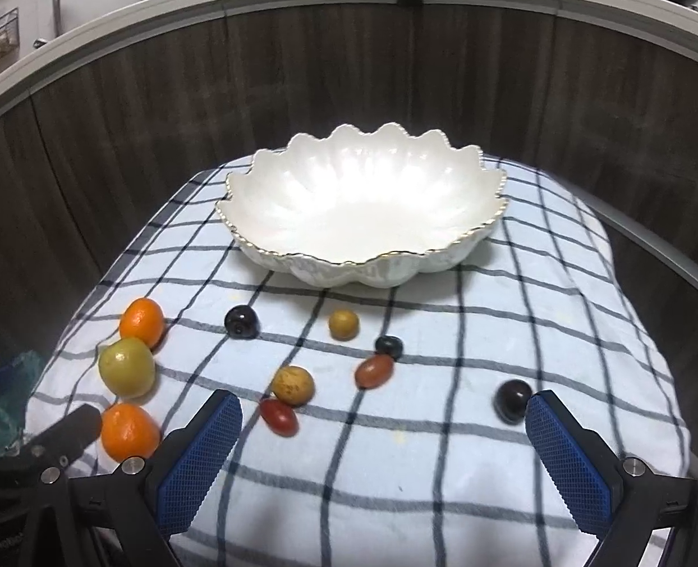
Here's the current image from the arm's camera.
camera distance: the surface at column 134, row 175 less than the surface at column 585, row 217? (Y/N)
N.
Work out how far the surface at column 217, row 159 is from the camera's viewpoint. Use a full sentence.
The range from the camera to the surface at column 217, row 159 is 649 mm.
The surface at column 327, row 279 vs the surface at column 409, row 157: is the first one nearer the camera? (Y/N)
Y.
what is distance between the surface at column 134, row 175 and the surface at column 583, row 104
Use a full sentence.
A string stretched from the surface at column 134, row 175 to the surface at column 583, row 104 would measure 831 mm.
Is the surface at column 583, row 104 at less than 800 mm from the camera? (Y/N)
Y.
